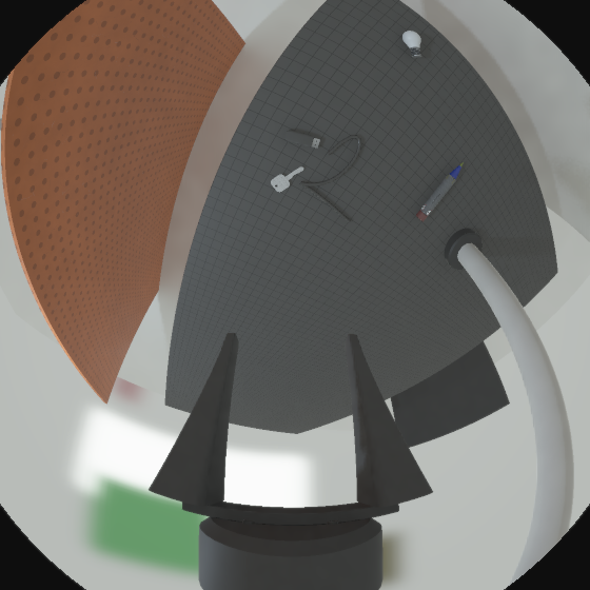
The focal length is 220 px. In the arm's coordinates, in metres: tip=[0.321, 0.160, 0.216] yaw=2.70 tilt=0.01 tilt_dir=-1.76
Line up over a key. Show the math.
Key: at (283, 179)
Spot straight below the gripper: (294, 198)
Error right in the image ≈ -0.015 m
Error up in the image ≈ 0.032 m
Image right, in the arm's axes = (cos(yaw), sin(yaw)) = (cos(2.70), sin(2.70)) = (-0.904, 0.427)
Image up, in the arm's axes = (-sin(yaw), cos(yaw)) = (-0.427, -0.904)
Move = error right * image right + error up * image up = -0.015 * (-0.904, 0.427) + 0.032 * (-0.427, -0.904) = (0.000, -0.035) m
Goal = tip + move = (0.321, 0.160) + (0.000, -0.035) = (0.321, 0.125) m
Distance to move = sqrt(0.000^2 + (-0.035)^2) = 0.035 m
Lined up before the move (within 0.02 m)? 0.035 >= 0.02, so no
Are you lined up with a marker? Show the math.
Marker: at (438, 194)
Spot straight below the gripper: (294, 198)
Error right in the image ≈ 0.227 m
Error up in the image ≈ 0.040 m
Image right, in the arm's axes = (cos(yaw), sin(yaw)) = (cos(2.70), sin(2.70)) = (-0.904, 0.427)
Image up, in the arm's axes = (-sin(yaw), cos(yaw)) = (-0.427, -0.904)
Move = error right * image right + error up * image up = 0.227 * (-0.904, 0.427) + 0.040 * (-0.427, -0.904) = (-0.222, 0.061) m
Goal = tip + move = (0.321, 0.160) + (-0.222, 0.061) = (0.099, 0.221) m
Distance to move = sqrt((-0.222)^2 + 0.061^2) = 0.230 m
Lined up (within 0.02 m)? 0.230 >= 0.02, so no
